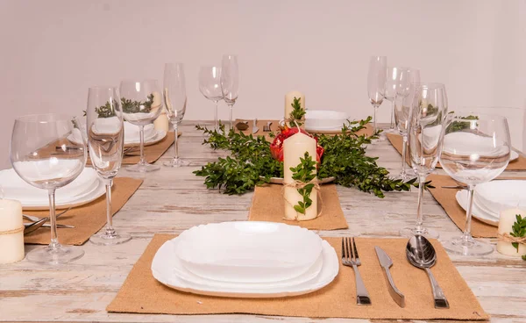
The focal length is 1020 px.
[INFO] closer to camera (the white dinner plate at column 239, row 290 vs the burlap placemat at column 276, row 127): the white dinner plate
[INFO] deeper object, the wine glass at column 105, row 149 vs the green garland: the green garland
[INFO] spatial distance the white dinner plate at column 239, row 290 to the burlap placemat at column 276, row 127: 138 centimetres
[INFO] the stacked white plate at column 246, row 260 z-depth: 149 centimetres
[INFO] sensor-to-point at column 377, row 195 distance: 189 centimetres
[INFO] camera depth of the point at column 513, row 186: 187 centimetres
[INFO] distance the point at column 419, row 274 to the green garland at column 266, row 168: 57 centimetres
